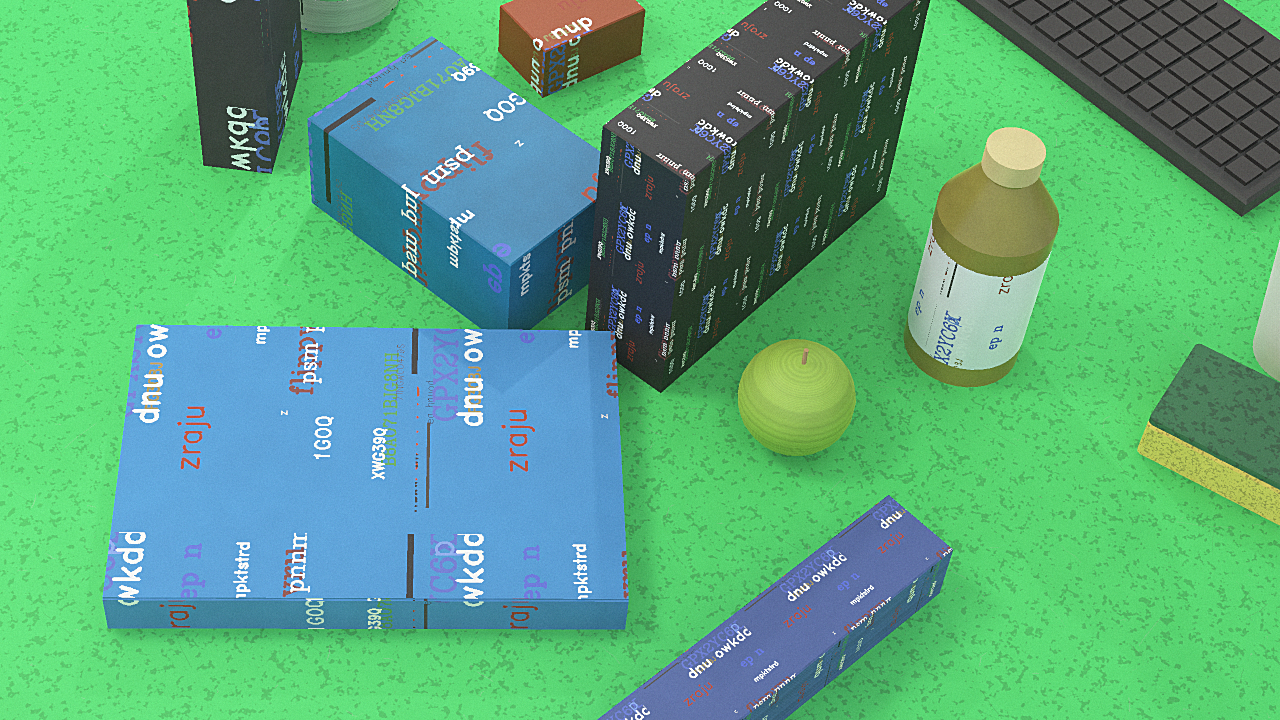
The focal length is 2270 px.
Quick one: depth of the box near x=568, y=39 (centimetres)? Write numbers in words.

One hundred thirty-two centimetres

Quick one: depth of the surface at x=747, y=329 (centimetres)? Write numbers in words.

One hundred twenty-four centimetres

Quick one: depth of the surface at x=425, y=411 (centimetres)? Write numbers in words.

One hundred fifteen centimetres

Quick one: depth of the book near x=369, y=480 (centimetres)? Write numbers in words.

One hundred twelve centimetres

